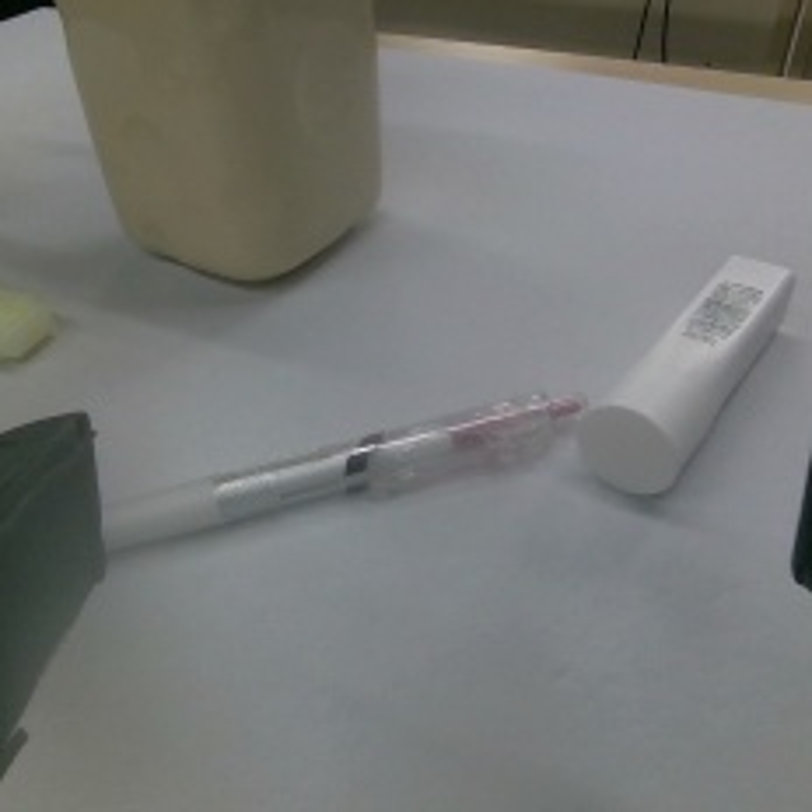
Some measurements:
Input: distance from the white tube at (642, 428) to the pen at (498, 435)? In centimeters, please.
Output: 3.6 centimeters
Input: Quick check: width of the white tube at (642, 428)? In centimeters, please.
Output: 2.1 centimeters
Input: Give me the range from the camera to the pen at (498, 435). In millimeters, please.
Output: 191 millimeters
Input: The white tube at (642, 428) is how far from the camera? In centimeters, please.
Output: 17.0 centimeters
